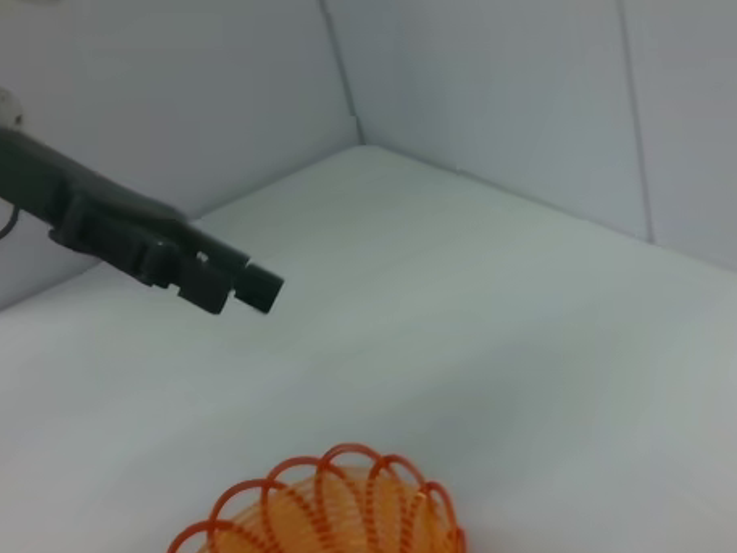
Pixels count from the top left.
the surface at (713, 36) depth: 49 cm
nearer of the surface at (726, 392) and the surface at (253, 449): the surface at (726, 392)
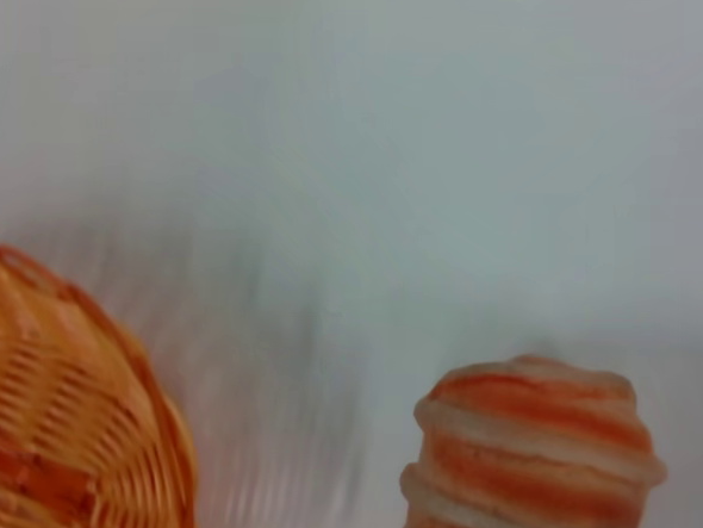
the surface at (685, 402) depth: 21 cm
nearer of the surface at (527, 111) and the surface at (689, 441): the surface at (689, 441)
